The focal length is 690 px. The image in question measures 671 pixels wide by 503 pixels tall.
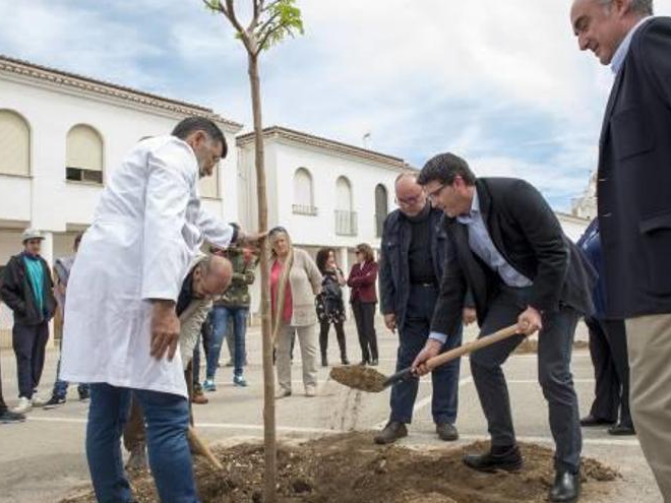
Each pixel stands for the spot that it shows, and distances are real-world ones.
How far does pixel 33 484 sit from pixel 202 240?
7.13 feet

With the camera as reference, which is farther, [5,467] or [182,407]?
[5,467]

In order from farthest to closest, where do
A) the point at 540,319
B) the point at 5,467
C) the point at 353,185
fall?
the point at 353,185
the point at 5,467
the point at 540,319

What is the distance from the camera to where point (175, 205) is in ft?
9.77

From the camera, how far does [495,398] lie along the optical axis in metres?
4.00

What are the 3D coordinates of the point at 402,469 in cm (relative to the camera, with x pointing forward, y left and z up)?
(396, -38, -126)

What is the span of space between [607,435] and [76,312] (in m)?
3.94

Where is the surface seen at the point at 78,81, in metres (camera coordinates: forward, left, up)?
(23.19, 8.44, 5.59)

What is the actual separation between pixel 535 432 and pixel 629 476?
1410 mm

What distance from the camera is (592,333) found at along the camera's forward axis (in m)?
5.90

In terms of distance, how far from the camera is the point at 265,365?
3470mm

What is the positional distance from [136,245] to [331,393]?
7.44 feet

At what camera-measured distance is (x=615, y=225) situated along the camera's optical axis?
231 cm

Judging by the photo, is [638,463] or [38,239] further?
[38,239]

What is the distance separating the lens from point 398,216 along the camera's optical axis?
572 centimetres

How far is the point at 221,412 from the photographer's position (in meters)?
6.99

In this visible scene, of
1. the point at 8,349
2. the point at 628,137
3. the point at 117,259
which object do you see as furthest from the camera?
the point at 8,349

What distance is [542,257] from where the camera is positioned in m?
3.70

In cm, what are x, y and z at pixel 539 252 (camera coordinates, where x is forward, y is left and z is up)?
(371, -111, -1)

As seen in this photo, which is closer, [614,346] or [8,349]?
[614,346]

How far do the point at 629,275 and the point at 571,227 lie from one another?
58006 mm

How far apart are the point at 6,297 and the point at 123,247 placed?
545 centimetres

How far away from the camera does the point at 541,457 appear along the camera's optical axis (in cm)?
420
